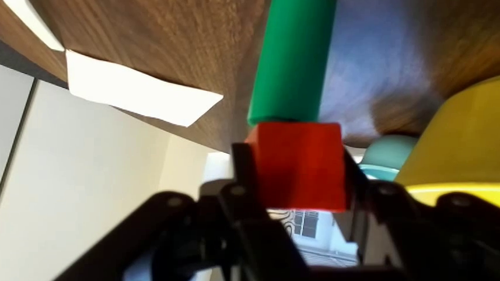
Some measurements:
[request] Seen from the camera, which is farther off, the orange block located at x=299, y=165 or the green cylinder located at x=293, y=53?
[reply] green cylinder
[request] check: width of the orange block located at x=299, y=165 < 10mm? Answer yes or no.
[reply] no
